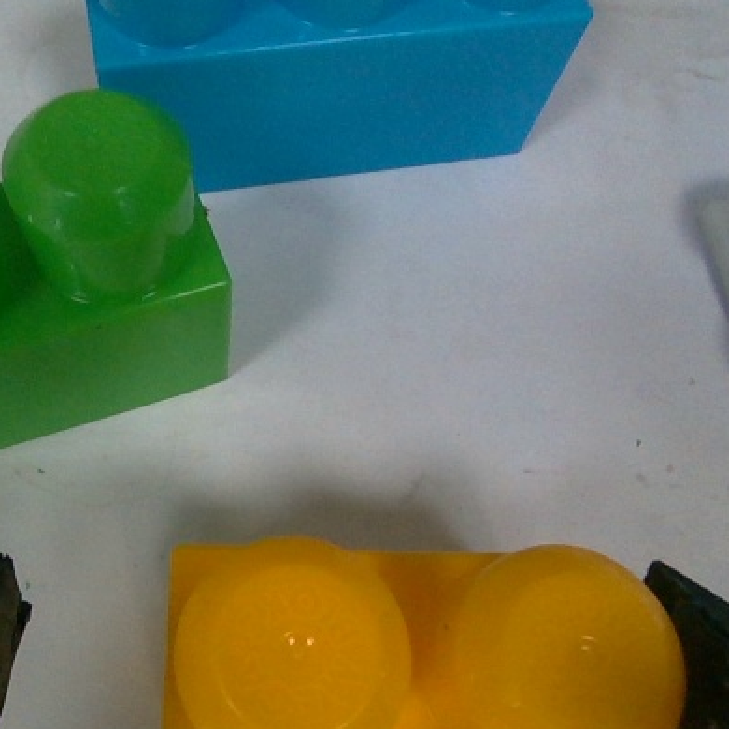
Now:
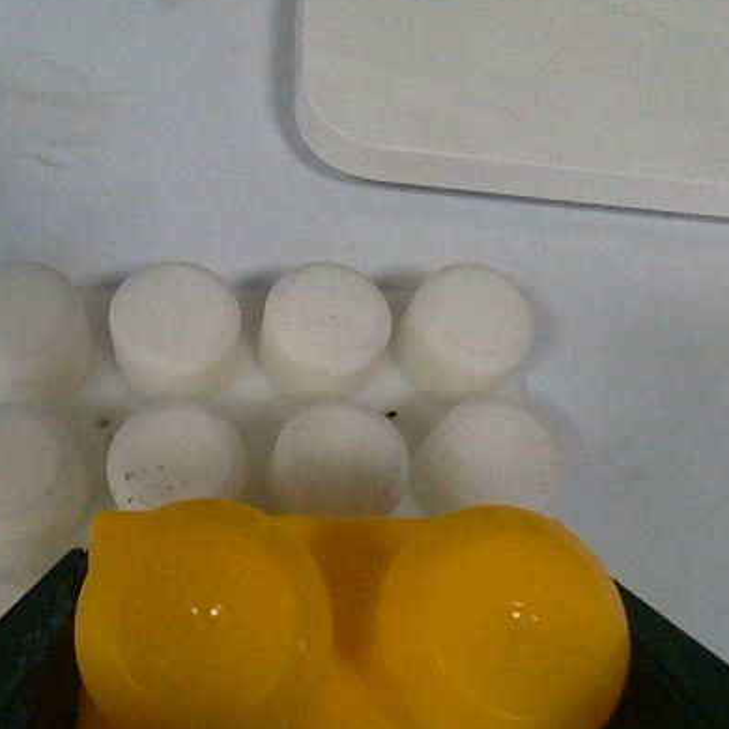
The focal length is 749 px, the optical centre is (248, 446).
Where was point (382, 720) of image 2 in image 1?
moved
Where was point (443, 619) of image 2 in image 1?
moved
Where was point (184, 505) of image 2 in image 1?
moved
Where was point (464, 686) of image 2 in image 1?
moved
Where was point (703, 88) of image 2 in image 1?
out of view
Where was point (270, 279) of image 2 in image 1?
out of view
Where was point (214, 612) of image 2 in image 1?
moved
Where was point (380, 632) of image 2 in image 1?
moved
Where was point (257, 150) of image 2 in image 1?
out of view
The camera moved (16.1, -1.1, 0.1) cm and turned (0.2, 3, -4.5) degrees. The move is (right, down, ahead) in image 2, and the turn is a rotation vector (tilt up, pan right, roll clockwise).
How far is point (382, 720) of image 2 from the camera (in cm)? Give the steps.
In image 1: it moved, so can't triangulate
Depth ~ 8.5 cm
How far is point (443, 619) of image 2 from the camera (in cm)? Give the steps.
In image 1: it moved, so can't triangulate
Depth ~ 7.5 cm
